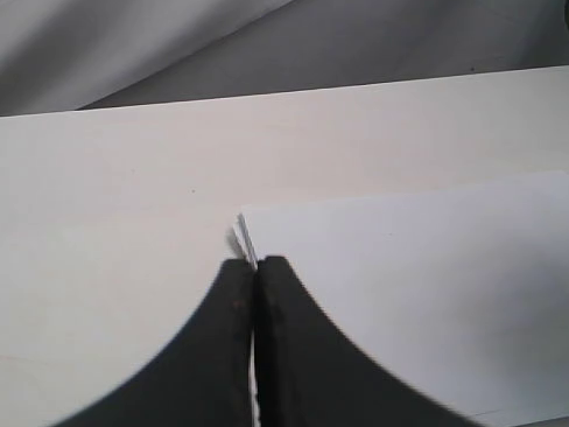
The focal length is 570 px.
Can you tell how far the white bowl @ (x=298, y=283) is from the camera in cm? not in the image
